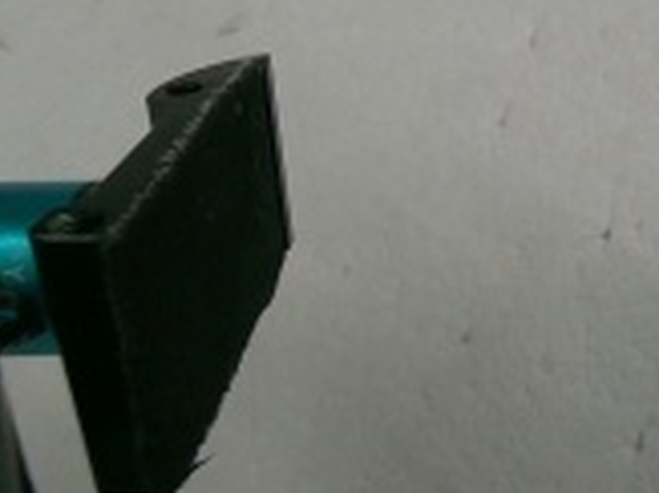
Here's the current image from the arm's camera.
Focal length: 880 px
**Question:** I want to know how far pixel x=62, y=38 is from the camera. I need it in inches. No need to be exact.
**Answer:** About 7 inches.

**Question:** nearer the camera? pixel x=131, y=333 or pixel x=30, y=78
**Answer:** Pixel x=131, y=333, by the look of it.

**Question:** Tell me the distance between pixel x=30, y=78 and pixel x=535, y=216. I need it in inches. No need to be exact.
**Answer:** ~4 inches

**Question:** What distance separates pixel x=535, y=216 from the camera, in inches? No need to be exact.
**Answer:** Looks like 5 inches.

**Question:** Which is closest to the camera between pixel x=119, y=381 and pixel x=531, y=369?
**Answer:** Pixel x=119, y=381 is nearer.

**Question:** How far away does pixel x=289, y=34 sit from the point where this was shot, in inches? No need to be exact.
**Answer:** Depth: 6 inches.

**Question:** Distance between pixel x=289, y=34 and pixel x=119, y=381 please
I need it in inches. No need to be exact.
**Answer:** That's roughly 4 inches.

